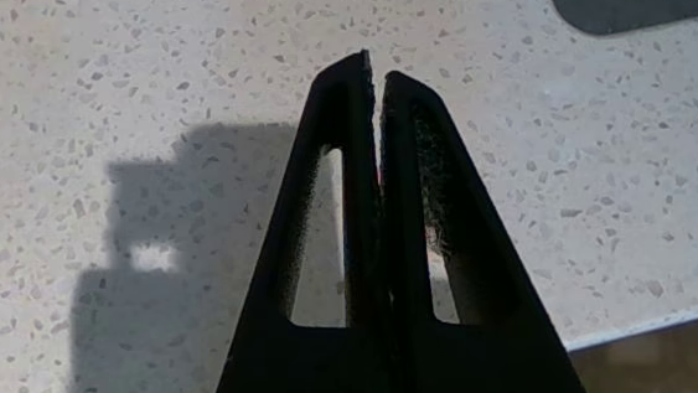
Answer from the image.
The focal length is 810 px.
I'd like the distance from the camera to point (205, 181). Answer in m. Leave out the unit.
0.275
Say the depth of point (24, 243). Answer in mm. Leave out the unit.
263
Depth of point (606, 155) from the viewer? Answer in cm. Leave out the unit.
29.1
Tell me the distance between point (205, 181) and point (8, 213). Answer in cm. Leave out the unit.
6.6
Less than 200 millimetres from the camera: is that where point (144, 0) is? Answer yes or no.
no
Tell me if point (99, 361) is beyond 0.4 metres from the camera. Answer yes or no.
no
